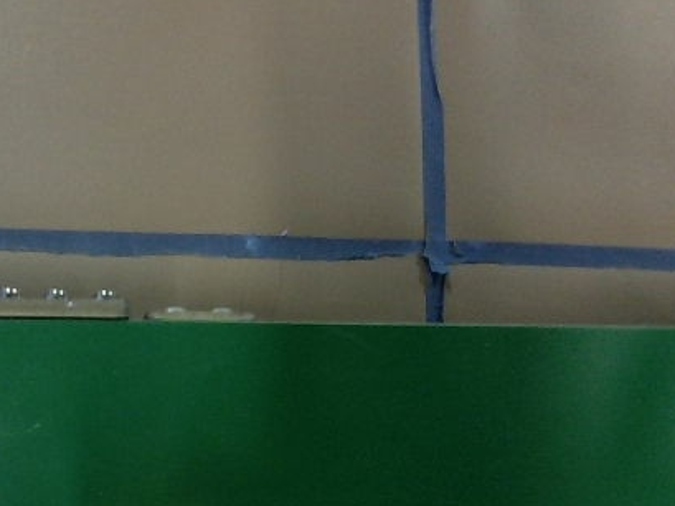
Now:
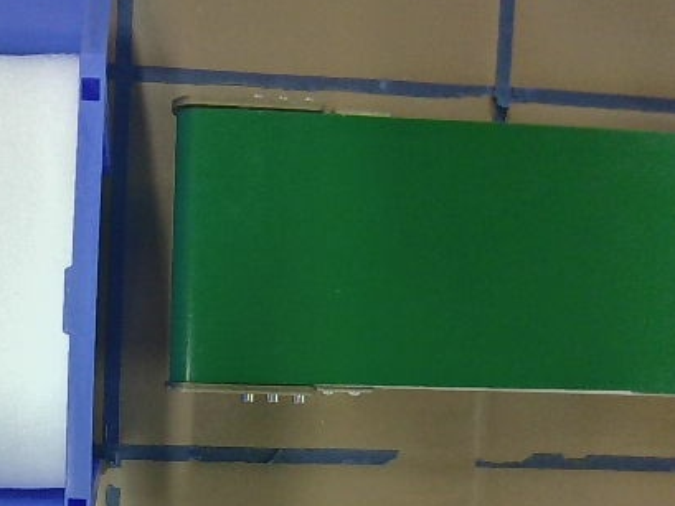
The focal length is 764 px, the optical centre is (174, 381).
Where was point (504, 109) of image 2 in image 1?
[440, 276]
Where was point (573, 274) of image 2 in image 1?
out of view
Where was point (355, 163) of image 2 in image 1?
[193, 409]
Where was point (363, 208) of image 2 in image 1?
[213, 490]
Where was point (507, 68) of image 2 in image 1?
[440, 214]
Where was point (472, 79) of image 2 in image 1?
[391, 231]
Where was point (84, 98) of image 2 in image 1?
out of view
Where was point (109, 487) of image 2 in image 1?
out of view
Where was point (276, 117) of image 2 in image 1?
[39, 332]
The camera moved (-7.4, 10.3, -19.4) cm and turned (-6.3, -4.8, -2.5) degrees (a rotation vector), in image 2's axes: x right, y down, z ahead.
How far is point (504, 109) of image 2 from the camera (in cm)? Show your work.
In image 1: (440, 276)
Lens distortion: small
With the camera's turn undone = (440, 276) rotated by (6.3, 4.8, 2.5) degrees = (527, 197)
Shift in y = 197 - 109 = 88 px
Pixels from centre = 197 - 381 = -184 px
Depth = (focal length * move down - pixels from centre * move ahead) / shift = (764 * 10.3 - (-184) * (-19.4)) / 88 = (7869.2 - 3569.6) / 88 = 4299.6 / 88 = 48.9 cm
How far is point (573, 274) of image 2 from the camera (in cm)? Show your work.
In image 1: out of view, so can't triangulate
Depth by eye ≈ 42.7 cm
